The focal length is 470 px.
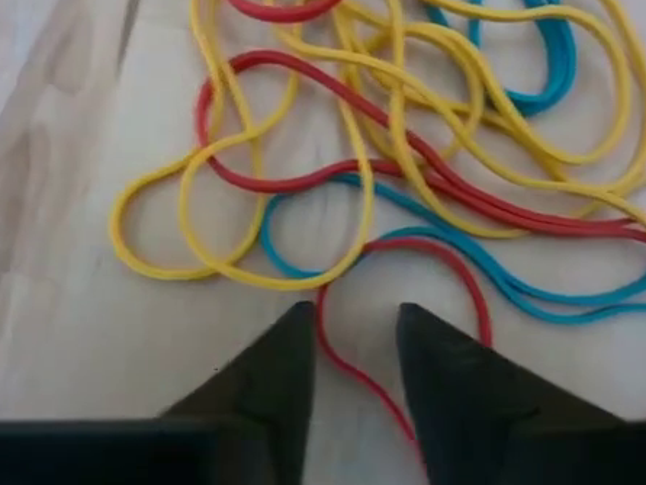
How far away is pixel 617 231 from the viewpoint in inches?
4.57

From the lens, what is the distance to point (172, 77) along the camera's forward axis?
0.106m

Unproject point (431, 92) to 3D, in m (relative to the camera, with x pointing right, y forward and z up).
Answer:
(0.024, 0.105, 0.034)

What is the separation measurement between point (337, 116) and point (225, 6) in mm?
36

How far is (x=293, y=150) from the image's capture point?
10.7 centimetres

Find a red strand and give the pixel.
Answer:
(338, 360)

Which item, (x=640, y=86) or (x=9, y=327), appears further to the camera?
(x=640, y=86)

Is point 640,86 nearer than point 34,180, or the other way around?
point 34,180

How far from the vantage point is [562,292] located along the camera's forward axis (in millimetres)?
115

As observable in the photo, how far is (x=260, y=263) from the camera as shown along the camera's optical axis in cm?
10.5

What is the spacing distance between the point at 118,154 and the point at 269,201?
0.115ft

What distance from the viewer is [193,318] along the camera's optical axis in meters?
0.103

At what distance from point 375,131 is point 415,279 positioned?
0.036 m

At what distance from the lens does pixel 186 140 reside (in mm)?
105

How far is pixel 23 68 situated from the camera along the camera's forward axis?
0.101 meters

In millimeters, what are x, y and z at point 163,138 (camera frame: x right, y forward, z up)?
(-36, 104, 23)

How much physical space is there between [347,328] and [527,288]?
4.4 centimetres
